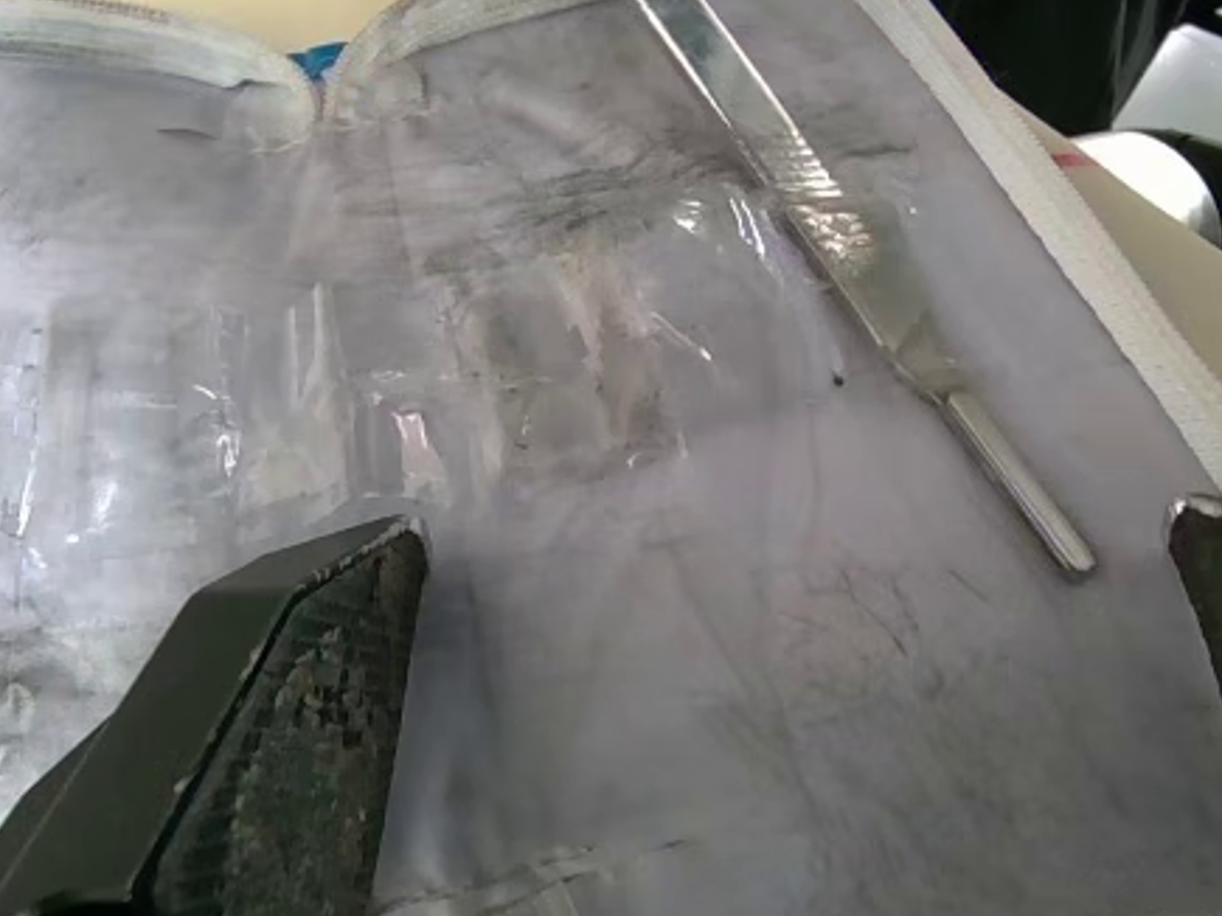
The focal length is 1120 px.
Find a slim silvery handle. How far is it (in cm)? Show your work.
Pixel: (964, 408)
Edge pixels: (952, 393), (1086, 574)
Span in pixels = √((1086 - 952)² + (574 - 393)²) = 225 px
Physical span ≈ 2.2 cm
Distance from the camera = focal length · physical span / span in pixels = 1120 · 2.2 / 225 = 11.0 cm
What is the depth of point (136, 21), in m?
0.16
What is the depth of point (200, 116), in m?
0.15
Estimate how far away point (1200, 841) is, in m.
0.09
